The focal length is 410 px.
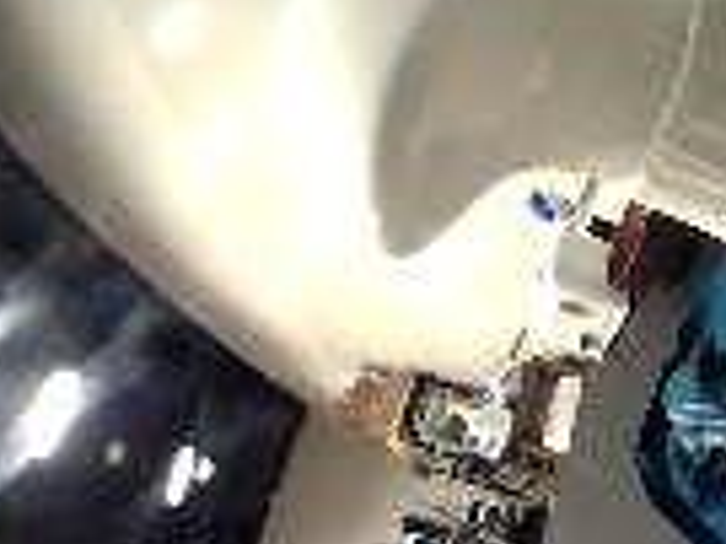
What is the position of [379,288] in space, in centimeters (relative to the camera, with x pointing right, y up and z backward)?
(7.3, -7.4, -196.5)

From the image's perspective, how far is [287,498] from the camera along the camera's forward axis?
5.41 metres

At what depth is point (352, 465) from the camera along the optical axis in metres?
5.42

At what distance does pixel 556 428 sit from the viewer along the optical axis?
129.0cm

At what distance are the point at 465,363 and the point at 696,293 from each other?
1.86 metres

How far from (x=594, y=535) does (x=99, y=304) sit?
3.77 meters

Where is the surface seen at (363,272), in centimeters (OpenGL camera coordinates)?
(-0.3, 0.3, -191.1)

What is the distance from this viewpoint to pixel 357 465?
5391 millimetres

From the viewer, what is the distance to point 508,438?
1.47 metres

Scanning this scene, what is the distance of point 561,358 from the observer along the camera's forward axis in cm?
167.5

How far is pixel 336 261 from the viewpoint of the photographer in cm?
194.4

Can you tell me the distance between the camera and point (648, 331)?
57.5 cm

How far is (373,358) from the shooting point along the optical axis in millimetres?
2796

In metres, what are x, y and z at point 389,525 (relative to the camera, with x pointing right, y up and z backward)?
(0.221, -3.306, -4.737)

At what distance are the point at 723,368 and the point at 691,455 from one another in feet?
0.28

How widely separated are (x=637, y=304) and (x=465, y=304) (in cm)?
106.2
